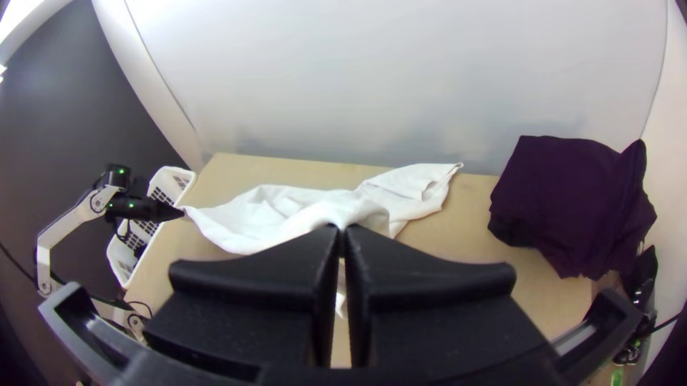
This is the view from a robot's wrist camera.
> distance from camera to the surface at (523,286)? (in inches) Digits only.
12.5
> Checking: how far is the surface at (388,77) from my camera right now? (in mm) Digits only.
566
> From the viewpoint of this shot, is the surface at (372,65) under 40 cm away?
No
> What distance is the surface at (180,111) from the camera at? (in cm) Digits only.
107.0
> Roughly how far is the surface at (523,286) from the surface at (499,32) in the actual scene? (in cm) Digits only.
49.7
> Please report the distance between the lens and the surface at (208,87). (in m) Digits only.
0.841
